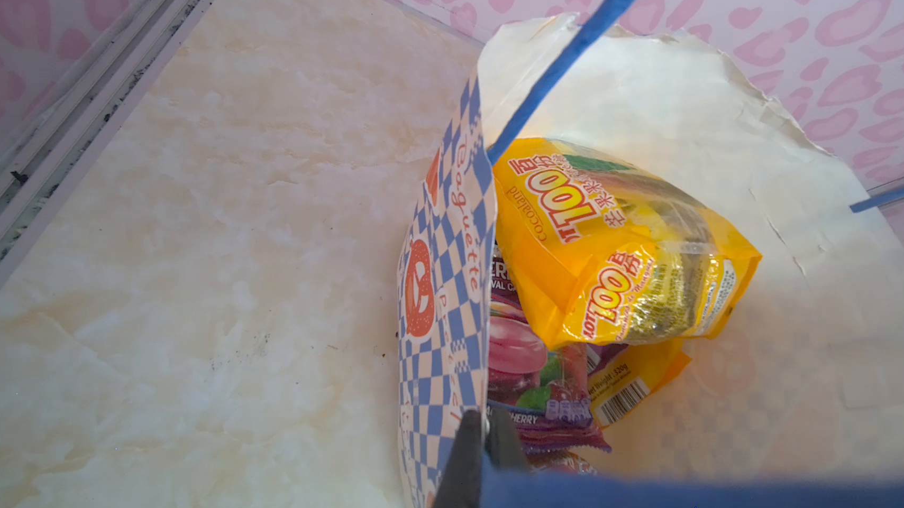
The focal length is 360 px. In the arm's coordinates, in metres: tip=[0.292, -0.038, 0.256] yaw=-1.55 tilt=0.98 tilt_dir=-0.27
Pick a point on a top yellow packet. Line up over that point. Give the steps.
Top yellow packet: pixel (609, 249)
Where the gripper would land: (426, 425)
Gap right in the image ~ 0.085 m
Gap up in the image ~ 0.074 m
Image right, in the arm's axes = (cos(yaw), sin(yaw)) = (cos(-1.55), sin(-1.55)) = (0.021, -1.000)
Image up, in the arm's axes = (-sin(yaw), cos(yaw)) = (1.000, 0.021)
Move = gap right * image right + gap up * image up = 0.085 * (0.021, -1.000) + 0.074 * (1.000, 0.021) = (0.076, -0.083) m
New position = tip + move = (0.292, -0.038) + (0.076, -0.083) = (0.368, -0.121) m
Distance to move = sqrt(0.076**2 + (-0.083)**2) = 0.113 m
Lined up before the move (within 0.02 m)? 0.113 >= 0.02, so no
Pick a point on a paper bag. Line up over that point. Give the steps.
Paper bag: pixel (465, 216)
Where the gripper would land: (426, 425)
Gap right in the image ~ -0.006 m, ignoring height (the point only appears right of the landing spot because of the viewpoint)
Gap up in the image ~ 0.059 m
Image right, in the arm's axes = (cos(yaw), sin(yaw)) = (cos(-1.55), sin(-1.55)) = (0.021, -1.000)
Image up, in the arm's axes = (-sin(yaw), cos(yaw)) = (1.000, 0.021)
Move = gap right * image right + gap up * image up = -0.006 * (0.021, -1.000) + 0.059 * (1.000, 0.021) = (0.059, 0.007) m
New position = tip + move = (0.292, -0.038) + (0.059, 0.007) = (0.351, -0.031) m
Distance to move = sqrt(0.059**2 + 0.007**2) = 0.059 m
Lined up before the move (within 0.02 m)? 0.059 >= 0.02, so no
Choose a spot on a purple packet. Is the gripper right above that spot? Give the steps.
Purple packet: pixel (516, 366)
Where the gripper would land: (426, 425)
Gap right in the image ~ 0.069 m
Gap up in the image ~ 0.028 m
Image right, in the arm's axes = (cos(yaw), sin(yaw)) = (cos(-1.55), sin(-1.55)) = (0.021, -1.000)
Image up, in the arm's axes = (-sin(yaw), cos(yaw)) = (1.000, 0.021)
Move = gap right * image right + gap up * image up = 0.069 * (0.021, -1.000) + 0.028 * (1.000, 0.021) = (0.029, -0.068) m
New position = tip + move = (0.292, -0.038) + (0.029, -0.068) = (0.321, -0.106) m
Distance to move = sqrt(0.029**2 + (-0.068)**2) = 0.074 m
Lined up (within 0.02 m)? 0.074 >= 0.02, so no
